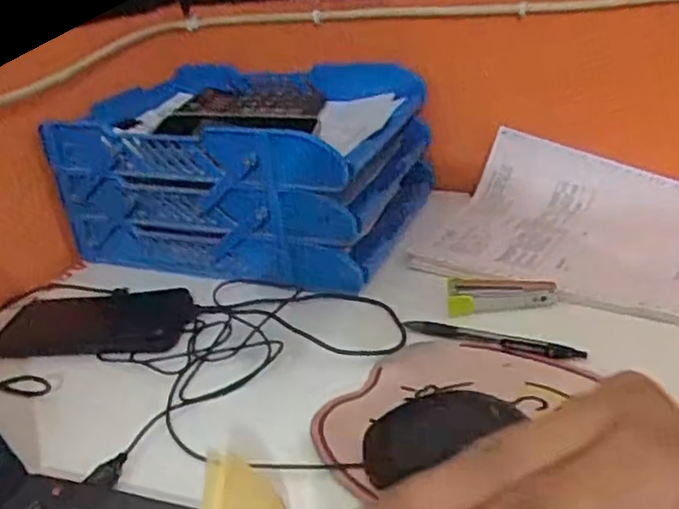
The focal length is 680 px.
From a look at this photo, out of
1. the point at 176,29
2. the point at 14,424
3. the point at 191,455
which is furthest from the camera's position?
the point at 176,29

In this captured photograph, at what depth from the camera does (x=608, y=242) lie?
26.45 inches

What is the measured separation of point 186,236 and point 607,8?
0.503 m

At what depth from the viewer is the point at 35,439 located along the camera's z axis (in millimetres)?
516

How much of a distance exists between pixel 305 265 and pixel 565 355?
0.827 feet

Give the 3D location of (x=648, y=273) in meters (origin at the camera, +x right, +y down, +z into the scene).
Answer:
(0.276, 0.017, 0.609)

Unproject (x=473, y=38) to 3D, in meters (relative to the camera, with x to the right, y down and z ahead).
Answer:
(0.162, -0.260, 0.821)

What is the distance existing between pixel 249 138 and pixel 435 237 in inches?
8.75

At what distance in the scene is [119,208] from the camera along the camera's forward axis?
70.1 cm

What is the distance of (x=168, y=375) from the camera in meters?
0.543

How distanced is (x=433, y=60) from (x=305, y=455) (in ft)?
1.952

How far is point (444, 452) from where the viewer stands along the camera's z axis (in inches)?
16.12

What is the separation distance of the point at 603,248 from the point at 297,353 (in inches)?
12.95

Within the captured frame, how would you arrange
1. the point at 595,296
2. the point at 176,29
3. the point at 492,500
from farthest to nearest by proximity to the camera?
1. the point at 176,29
2. the point at 595,296
3. the point at 492,500

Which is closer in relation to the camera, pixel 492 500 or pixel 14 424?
pixel 492 500

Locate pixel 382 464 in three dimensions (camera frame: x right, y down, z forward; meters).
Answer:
(0.027, 0.128, 0.417)

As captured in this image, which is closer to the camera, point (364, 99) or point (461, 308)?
point (461, 308)

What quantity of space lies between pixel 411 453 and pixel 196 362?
0.218 metres

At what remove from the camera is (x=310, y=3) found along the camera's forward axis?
0.800m

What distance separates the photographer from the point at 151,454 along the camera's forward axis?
0.464 meters

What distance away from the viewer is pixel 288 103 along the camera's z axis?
0.838 meters

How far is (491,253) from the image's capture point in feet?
2.208

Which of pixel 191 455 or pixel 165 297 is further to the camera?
pixel 165 297
